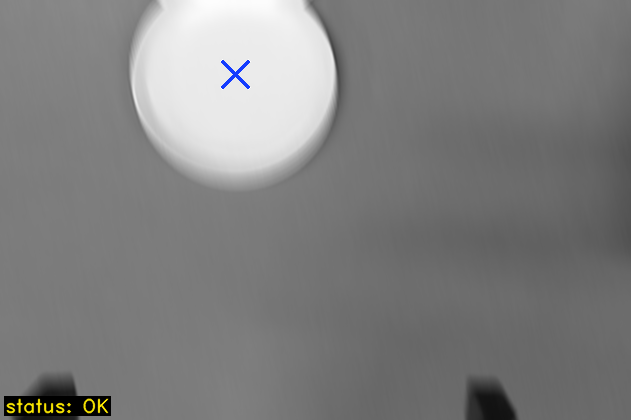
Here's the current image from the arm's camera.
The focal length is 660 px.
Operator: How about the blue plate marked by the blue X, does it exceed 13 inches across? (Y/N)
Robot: N
